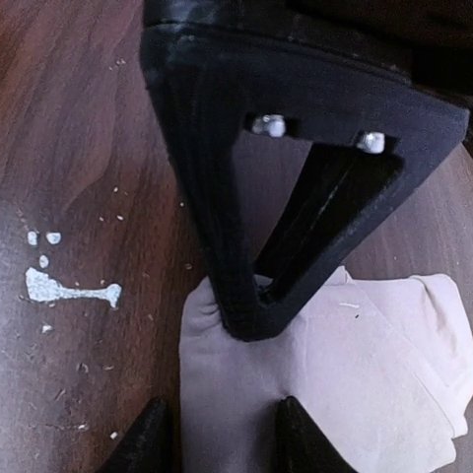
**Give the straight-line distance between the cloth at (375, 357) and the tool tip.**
Roughly 7.5 centimetres

